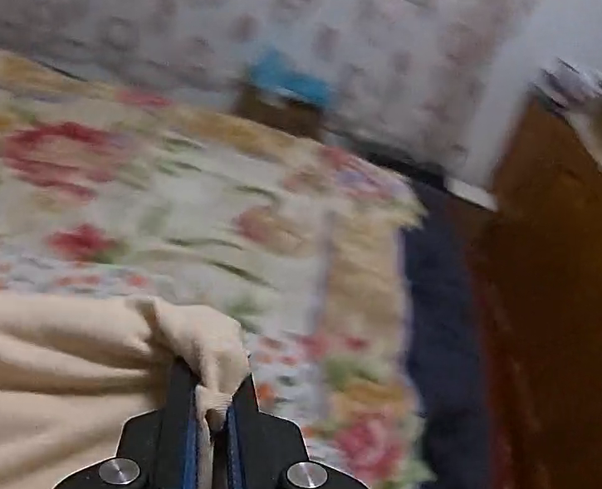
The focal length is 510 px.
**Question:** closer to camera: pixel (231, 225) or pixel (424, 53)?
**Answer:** pixel (231, 225)

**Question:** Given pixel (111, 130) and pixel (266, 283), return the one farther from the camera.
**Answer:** pixel (111, 130)

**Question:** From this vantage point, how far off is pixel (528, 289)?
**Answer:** about 1.60 metres

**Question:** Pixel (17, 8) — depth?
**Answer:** about 1.72 metres

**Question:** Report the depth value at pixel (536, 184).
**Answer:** about 1.70 metres

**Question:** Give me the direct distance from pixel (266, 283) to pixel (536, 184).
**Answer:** about 1.29 metres

